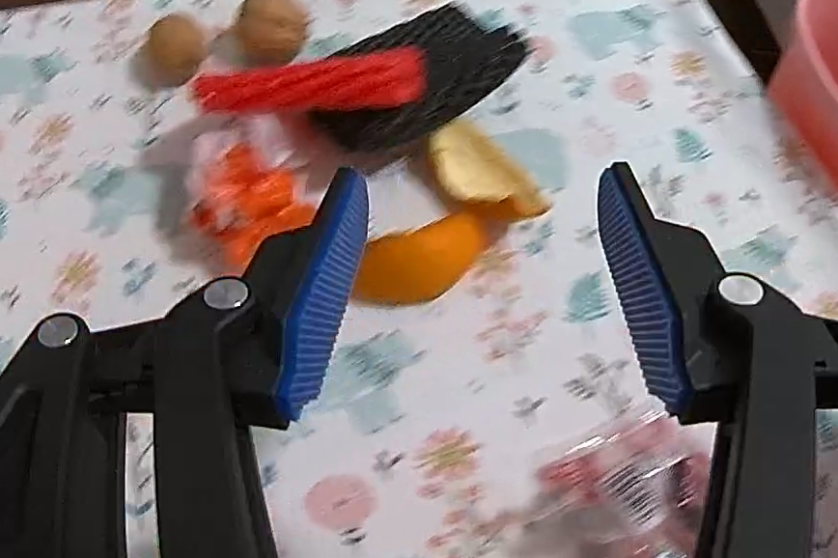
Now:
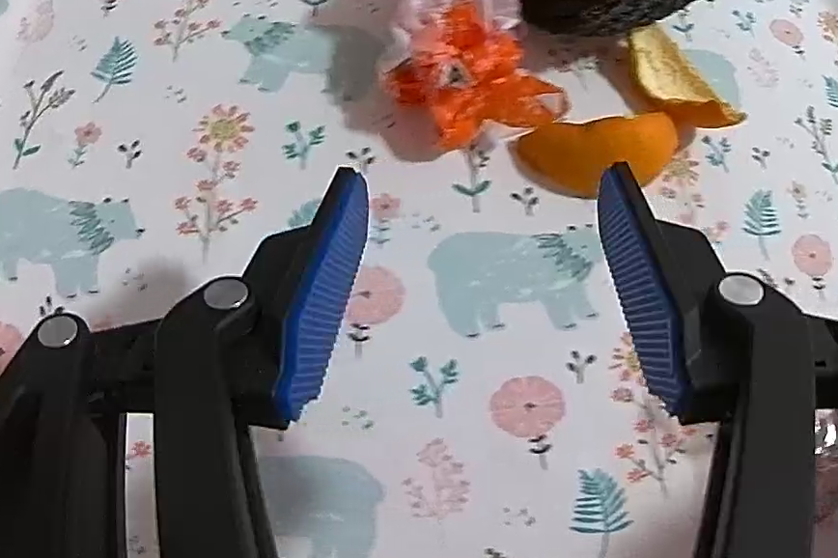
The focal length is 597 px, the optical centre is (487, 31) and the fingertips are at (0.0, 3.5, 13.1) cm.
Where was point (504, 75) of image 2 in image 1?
[286, 206]
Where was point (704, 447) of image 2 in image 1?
[520, 537]
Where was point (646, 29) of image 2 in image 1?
[447, 126]
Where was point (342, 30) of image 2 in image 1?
[167, 169]
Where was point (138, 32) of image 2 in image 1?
[8, 189]
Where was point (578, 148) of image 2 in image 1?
[370, 264]
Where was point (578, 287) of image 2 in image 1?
[383, 392]
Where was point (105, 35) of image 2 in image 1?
out of view
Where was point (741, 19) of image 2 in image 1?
[575, 85]
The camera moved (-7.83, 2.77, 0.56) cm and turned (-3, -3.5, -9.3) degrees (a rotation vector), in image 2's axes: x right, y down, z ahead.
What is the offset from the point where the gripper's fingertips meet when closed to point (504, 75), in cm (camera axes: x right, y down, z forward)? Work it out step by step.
In image 1: (286, 206)
Lens distortion: too large to triangulate
Estimated depth ~ 21.0 cm
Right of the camera = (x - centre x) * depth / focal length = (504 - 487) * 21.0 / 597 = 0.6 cm
Down from the camera = (y - centre y) * depth / focal length = (75 - 31) * 21.0 / 597 = 1.5 cm
From the fingertips = (right, down, depth) - fingertips = (0.6, 1.5, 21.0) - (0.0, 3.5, 13.1) = (0.6, -2.0, 7.9) cm
Between the fingers? no
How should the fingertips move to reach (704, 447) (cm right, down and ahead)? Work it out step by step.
In image 1: (520, 537)
Lens distortion: too large to triangulate
Estimated depth ~ 15.3 cm
Right of the camera ~ 7.2 cm
Down from the camera ~ 13.8 cm
From the fingertips = (right, down, depth) - fingertips = (7.2, 13.8, 15.3) - (0.0, 3.5, 13.1) = (7.2, 10.3, 2.2) cm
Between the fingers? no
